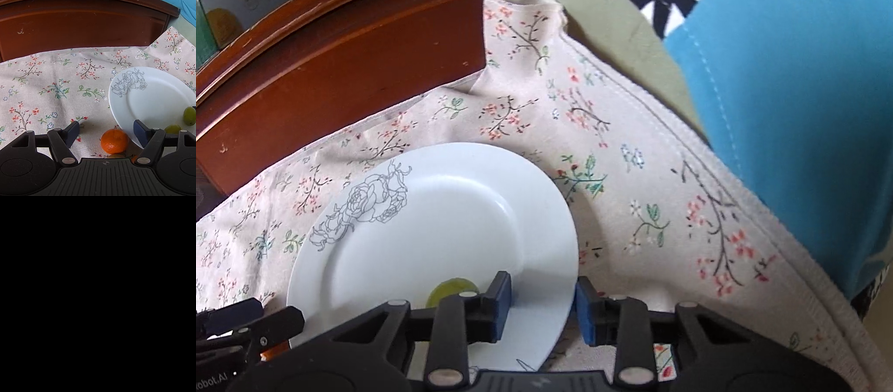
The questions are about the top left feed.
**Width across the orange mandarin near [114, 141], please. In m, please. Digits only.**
0.035

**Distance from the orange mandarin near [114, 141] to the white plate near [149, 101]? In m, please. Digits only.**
0.108

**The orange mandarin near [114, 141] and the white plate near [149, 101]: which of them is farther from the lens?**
white plate

